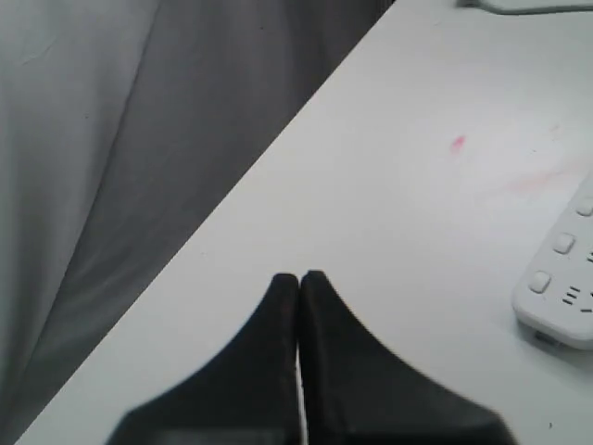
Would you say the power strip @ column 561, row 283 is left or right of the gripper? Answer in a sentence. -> From the hand's current position, the power strip @ column 561, row 283 is to the right.
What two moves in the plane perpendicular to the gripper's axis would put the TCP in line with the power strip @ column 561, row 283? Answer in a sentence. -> The sideways and vertical offset from the gripper's axis to the power strip @ column 561, row 283 is 220 millimetres to the right and 126 millimetres down.
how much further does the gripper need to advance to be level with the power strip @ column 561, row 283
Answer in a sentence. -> To be level with the power strip @ column 561, row 283, the gripper must still advance 235 millimetres.
